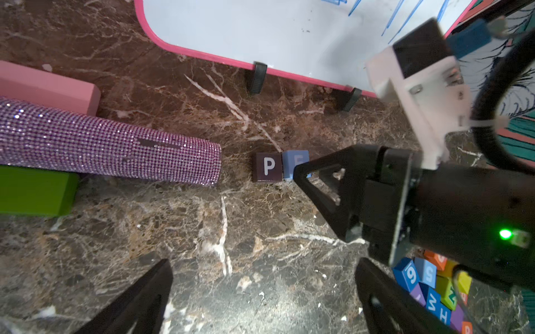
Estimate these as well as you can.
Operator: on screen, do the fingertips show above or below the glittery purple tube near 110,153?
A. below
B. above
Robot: A
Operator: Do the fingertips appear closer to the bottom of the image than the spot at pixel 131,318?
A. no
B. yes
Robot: A
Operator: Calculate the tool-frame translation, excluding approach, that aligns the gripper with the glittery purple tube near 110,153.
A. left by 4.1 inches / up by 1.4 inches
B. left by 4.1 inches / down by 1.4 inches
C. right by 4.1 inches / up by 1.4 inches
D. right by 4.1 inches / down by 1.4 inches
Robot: A
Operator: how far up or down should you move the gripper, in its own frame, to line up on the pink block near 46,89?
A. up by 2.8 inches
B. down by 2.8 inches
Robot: A
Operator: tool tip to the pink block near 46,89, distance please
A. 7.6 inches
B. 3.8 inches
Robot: A
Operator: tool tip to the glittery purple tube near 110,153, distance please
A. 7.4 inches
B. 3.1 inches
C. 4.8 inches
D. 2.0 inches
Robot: C
